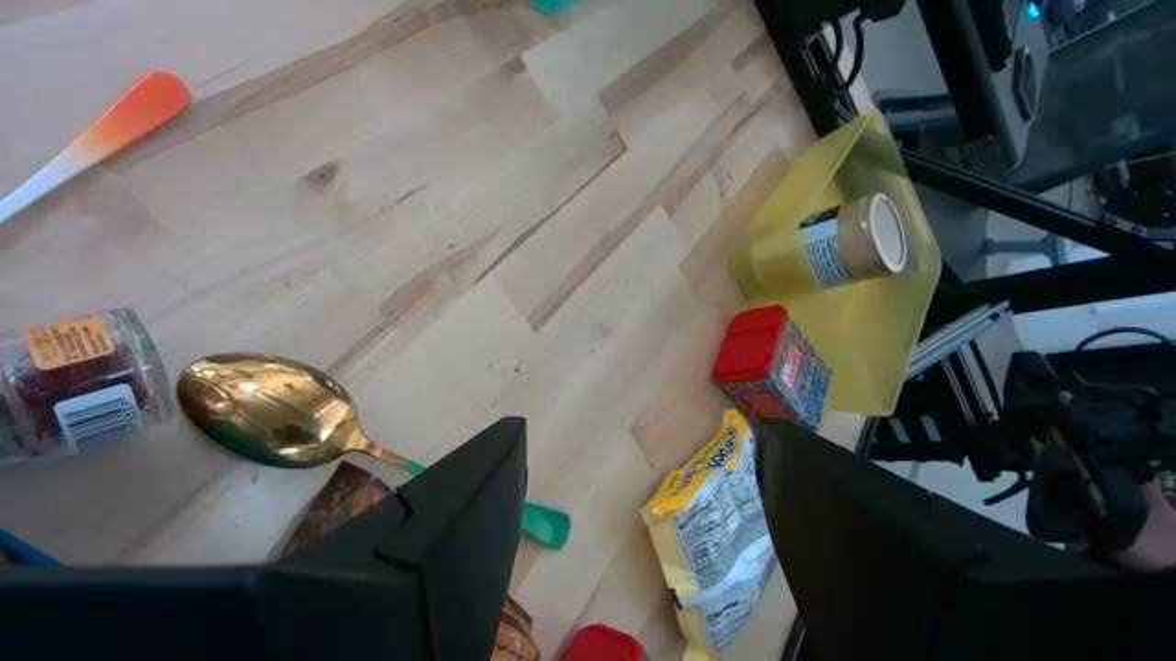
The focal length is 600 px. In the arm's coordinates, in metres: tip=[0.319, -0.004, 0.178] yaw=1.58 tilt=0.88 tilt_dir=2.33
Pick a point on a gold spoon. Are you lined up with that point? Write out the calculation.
Gold spoon: at (267, 408)
Going straight down, the gripper lands at: (328, 450)
Error right in the image ≈ -0.024 m
Error up in the image ≈ 0.015 m
Image right, in the arm's axes = (cos(yaw), sin(yaw)) = (cos(1.58), sin(1.58)) = (-0.009, 1.000)
Image up, in the arm's axes = (-sin(yaw), cos(yaw)) = (-1.000, -0.009)
Move = error right · image right + error up · image up = -0.024 · (-0.009, 1.000) + 0.015 · (-1.000, -0.009) = (-0.015, -0.024) m
New position = tip + move = (0.319, -0.004) + (-0.015, -0.024) = (0.304, -0.028) m
Length of the move = √((-0.015)² + (-0.024)²) = 0.028 m
Lined up (within 0.02 m)? 0.028 ≥ 0.02, so no
